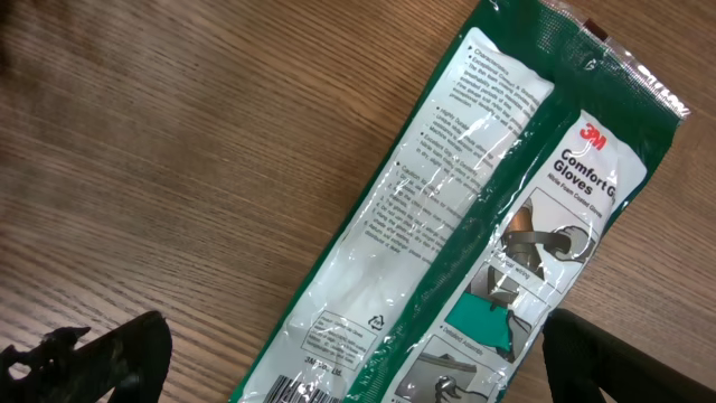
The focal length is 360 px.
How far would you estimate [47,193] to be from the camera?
0.17m

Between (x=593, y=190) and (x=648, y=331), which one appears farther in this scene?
(x=648, y=331)

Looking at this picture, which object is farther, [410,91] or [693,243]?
[693,243]

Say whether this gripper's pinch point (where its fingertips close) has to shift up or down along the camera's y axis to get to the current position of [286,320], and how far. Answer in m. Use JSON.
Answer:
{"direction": "down", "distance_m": 0.024}

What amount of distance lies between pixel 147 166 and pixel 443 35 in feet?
0.54

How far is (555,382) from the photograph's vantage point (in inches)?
3.44

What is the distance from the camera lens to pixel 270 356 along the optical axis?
6.86 inches

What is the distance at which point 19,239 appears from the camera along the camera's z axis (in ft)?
0.56

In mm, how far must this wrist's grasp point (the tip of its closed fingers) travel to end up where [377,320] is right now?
95

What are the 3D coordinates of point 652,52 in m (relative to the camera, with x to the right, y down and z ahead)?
(0.170, -0.087, 0.209)

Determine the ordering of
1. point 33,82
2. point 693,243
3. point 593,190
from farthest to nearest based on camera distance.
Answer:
1. point 693,243
2. point 593,190
3. point 33,82

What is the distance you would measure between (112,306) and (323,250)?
0.11 meters

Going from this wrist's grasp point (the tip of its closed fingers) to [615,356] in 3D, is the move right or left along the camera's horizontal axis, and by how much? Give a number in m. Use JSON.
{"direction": "right", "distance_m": 0.051}

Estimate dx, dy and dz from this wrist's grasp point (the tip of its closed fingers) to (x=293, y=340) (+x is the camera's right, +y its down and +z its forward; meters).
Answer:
(-0.031, 0.033, 0.081)

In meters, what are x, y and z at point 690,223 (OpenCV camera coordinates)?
(0.205, 0.013, 0.223)

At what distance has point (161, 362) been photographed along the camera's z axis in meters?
0.09

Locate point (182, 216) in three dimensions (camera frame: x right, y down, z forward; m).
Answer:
(-0.088, 0.007, 0.180)

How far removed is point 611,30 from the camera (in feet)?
0.67

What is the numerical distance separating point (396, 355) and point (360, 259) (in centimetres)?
5.6

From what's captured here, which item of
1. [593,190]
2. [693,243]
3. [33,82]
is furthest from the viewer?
[693,243]

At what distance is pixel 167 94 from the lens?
174 millimetres

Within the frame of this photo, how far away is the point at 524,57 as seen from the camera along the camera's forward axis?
186mm

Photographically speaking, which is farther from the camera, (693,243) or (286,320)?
(693,243)

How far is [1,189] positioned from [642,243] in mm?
344

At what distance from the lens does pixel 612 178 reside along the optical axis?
19.6 cm

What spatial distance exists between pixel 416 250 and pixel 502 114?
3.21 inches

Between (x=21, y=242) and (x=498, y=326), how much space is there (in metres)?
0.24
